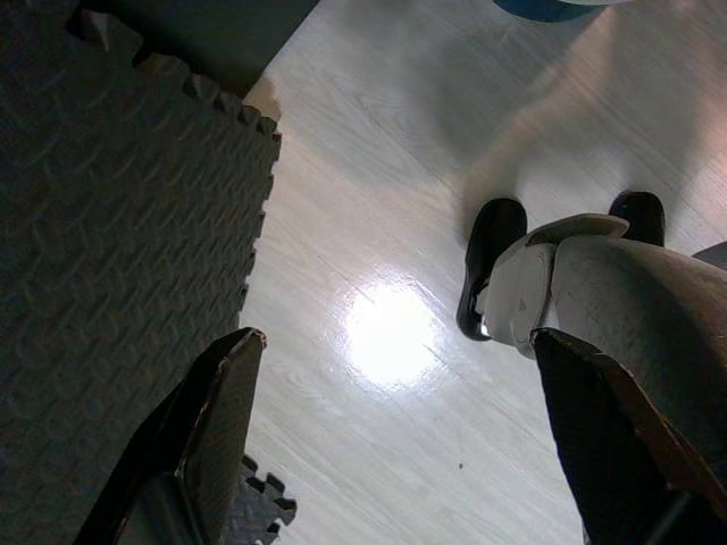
the surface at (420, 227) → the surface at (450, 408) length (millimeters): 270
the grey foam mat near (115, 228) → the surface at (153, 271) length (millimeters): 77
the surface at (278, 468) → the surface at (402, 33) length (millimeters): 644
the surface at (55, 196) → the surface at (239, 283) length (millimeters): 340
lens-to-grey foam mat near (115, 228) distance (millimeters): 344
the surface at (278, 468) distance from viewpoint (millimeters): 720
the surface at (402, 33) depth estimate (millimeters): 570
front-most of the surface at (153, 271), the surface at (420, 227): surface at (153, 271)
